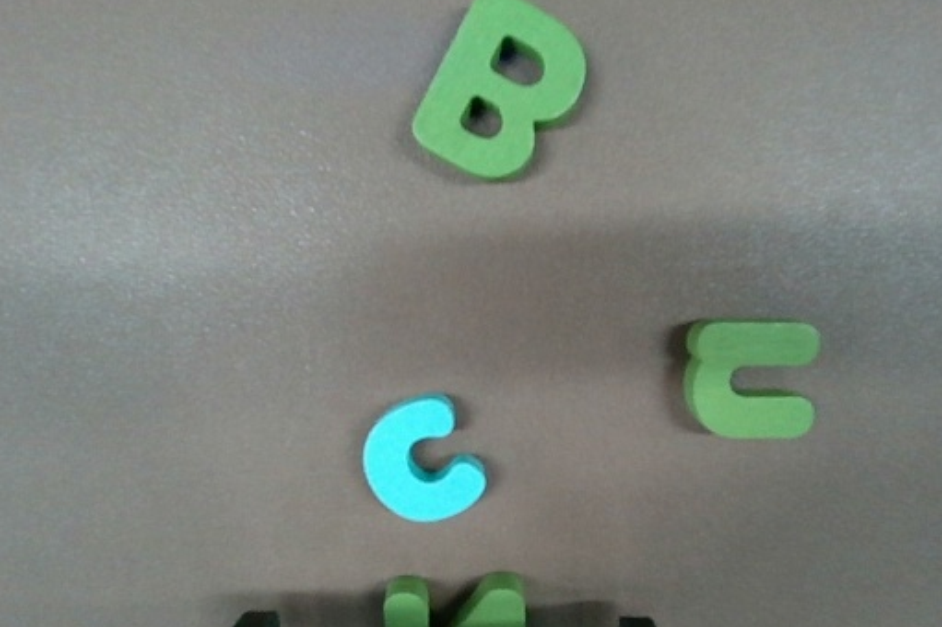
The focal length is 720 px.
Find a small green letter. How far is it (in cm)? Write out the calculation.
Location: (469, 83)
Opposite edges: (464, 168), (543, 14)
Span in pixels = √((543 - 464)² + (168 - 14)²) = 173 px
Physical span ≈ 3.1 cm
Depth = focal length · physical span / span in pixels = 720 · 3.1 / 173 = 12.9 cm
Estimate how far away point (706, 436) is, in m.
0.149
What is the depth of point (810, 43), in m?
0.136
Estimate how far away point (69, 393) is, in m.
0.149
